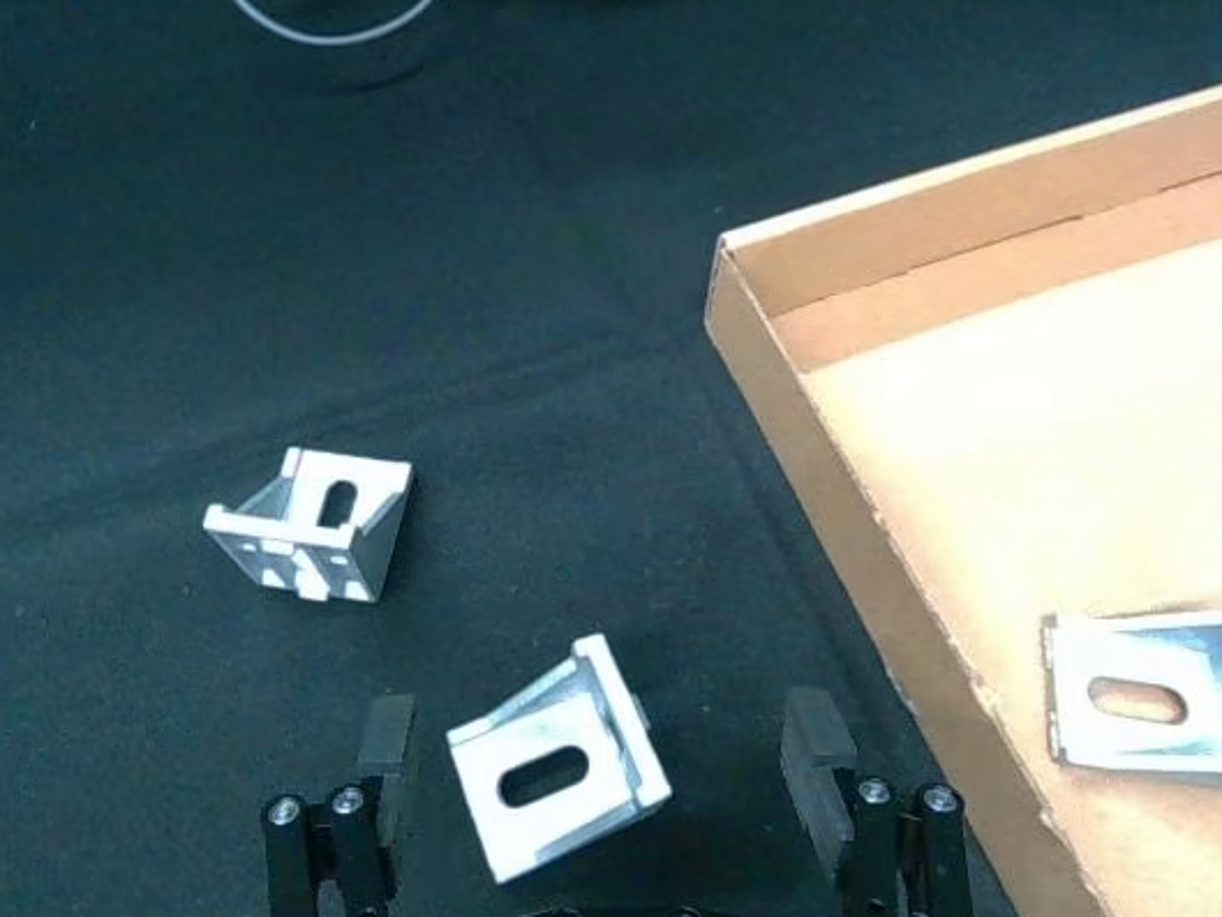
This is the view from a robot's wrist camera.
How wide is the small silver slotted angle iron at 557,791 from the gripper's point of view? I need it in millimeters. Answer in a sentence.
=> Measured across, the small silver slotted angle iron at 557,791 comes to 36 millimeters.
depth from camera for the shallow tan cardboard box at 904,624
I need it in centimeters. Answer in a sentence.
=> The camera is separated from the shallow tan cardboard box at 904,624 by 20.9 centimeters.
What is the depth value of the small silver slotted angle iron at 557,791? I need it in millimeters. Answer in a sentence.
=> The camera sees the small silver slotted angle iron at 557,791 at a depth of 215 millimeters.
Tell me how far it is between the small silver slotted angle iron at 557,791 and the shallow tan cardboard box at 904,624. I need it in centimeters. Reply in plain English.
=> Straight-line distance, the small silver slotted angle iron at 557,791 to the shallow tan cardboard box at 904,624: 9.0 centimeters.
